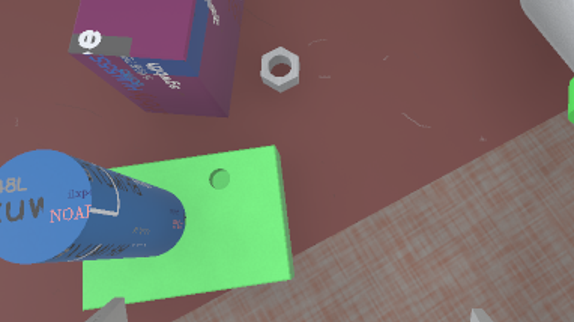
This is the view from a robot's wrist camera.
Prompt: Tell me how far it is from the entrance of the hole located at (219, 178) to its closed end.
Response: 0.5 cm

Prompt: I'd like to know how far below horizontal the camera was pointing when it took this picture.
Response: 77 deg

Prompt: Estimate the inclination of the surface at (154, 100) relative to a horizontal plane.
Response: 90 deg

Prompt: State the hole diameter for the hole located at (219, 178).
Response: 0.8 cm

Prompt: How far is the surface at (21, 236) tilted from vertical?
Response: 90 deg

